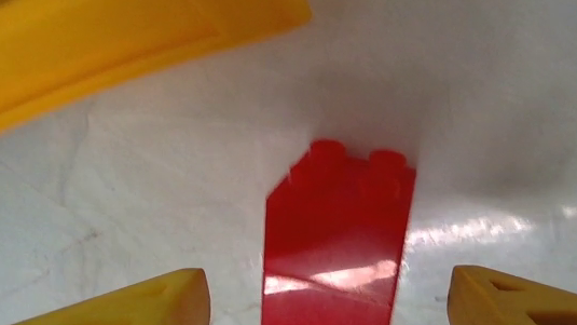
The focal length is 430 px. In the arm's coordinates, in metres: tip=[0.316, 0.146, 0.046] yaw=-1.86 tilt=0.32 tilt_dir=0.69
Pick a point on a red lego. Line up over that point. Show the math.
Red lego: pixel (337, 248)
Spot straight below the gripper: (330, 283)
Offset right in the picture ≈ 0.002 m
Offset up in the picture ≈ 0.009 m
Picture right, in the arm's axes = (cos(yaw), sin(yaw)) = (cos(-1.86), sin(-1.86)) = (-0.285, -0.958)
Picture up, in the arm's axes = (-sin(yaw), cos(yaw)) = (0.958, -0.285)
Move = offset right · picture right + offset up · picture up = 0.002 · (-0.285, -0.958) + 0.009 · (0.958, -0.285) = (0.008, -0.004) m
Goal = tip + move = (0.316, 0.146) + (0.008, -0.004) = (0.324, 0.142) m
Distance to move = √(0.008² + (-0.004)²) = 0.009 m
Lined up already (within 0.02 m)? 0.009 < 0.02, so yes
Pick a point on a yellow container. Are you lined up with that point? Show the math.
Yellow container: pixel (196, 0)
Spot straight below the gripper: (330, 283)
Offset right in the picture ≈ -0.019 m
Offset up in the picture ≈ 0.061 m
Picture right, in the arm's axes = (cos(yaw), sin(yaw)) = (cos(-1.86), sin(-1.86)) = (-0.285, -0.958)
Picture up, in the arm's axes = (-sin(yaw), cos(yaw)) = (0.958, -0.285)
Move = offset right · picture right + offset up · picture up = -0.019 · (-0.285, -0.958) + 0.061 · (0.958, -0.285) = (0.064, 0.001) m
Goal = tip + move = (0.316, 0.146) + (0.064, 0.001) = (0.380, 0.147) m
Distance to move = √(0.064² + 0.001²) = 0.064 m
Lined up (within 0.02 m)? 0.064 ≥ 0.02, so no
